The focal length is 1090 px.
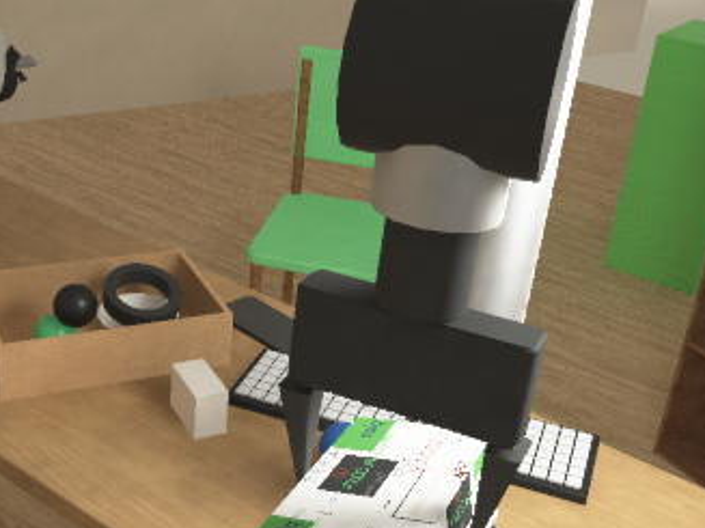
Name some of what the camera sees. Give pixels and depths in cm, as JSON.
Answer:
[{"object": "phone", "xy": [261, 324], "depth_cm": 150.3}, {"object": "block", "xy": [199, 399], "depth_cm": 123.6}]

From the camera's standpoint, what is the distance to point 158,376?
1.371 metres

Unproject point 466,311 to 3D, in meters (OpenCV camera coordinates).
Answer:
(0.060, 0.026, 0.597)

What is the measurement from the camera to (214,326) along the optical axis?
54.22 inches

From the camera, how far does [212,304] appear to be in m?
1.426

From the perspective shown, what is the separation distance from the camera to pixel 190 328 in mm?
1362

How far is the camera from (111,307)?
1.404 m

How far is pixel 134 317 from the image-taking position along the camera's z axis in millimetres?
1396

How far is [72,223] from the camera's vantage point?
1.755 meters

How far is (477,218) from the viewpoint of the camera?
1.791 ft
